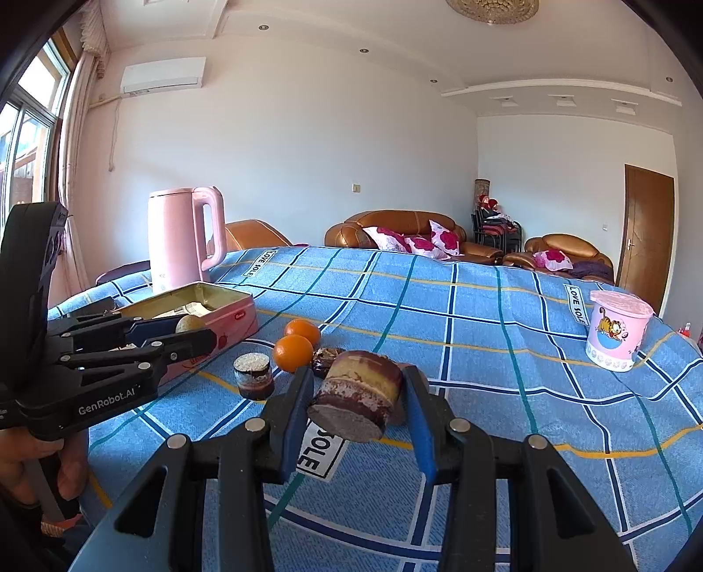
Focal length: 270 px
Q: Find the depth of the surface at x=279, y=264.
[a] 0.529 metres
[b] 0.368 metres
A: a
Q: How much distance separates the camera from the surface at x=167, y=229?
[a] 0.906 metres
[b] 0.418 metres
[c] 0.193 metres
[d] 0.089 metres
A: b
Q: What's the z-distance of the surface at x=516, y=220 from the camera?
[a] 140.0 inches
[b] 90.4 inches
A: a
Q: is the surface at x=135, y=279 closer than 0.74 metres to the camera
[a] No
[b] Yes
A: b
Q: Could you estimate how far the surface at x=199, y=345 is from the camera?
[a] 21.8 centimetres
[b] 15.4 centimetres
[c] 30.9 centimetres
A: b
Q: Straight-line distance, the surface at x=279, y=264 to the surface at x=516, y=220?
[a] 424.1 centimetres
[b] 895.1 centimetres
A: a
